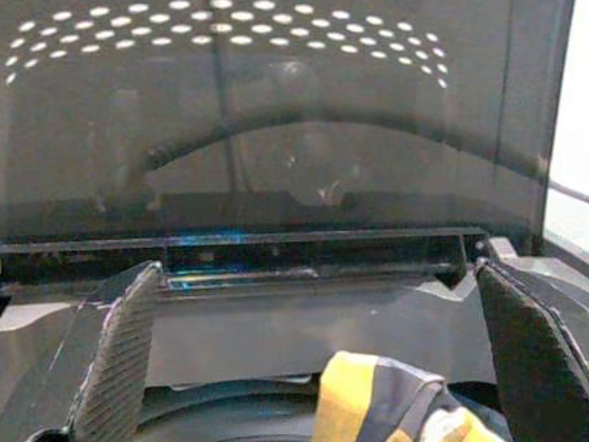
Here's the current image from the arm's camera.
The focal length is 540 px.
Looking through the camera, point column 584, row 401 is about 75 mm away.
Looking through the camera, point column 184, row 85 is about 319 mm away.
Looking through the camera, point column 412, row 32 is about 339 mm away.
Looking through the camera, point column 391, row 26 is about 335 mm away.
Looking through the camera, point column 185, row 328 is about 341 mm away.
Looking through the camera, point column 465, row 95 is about 362 mm away.
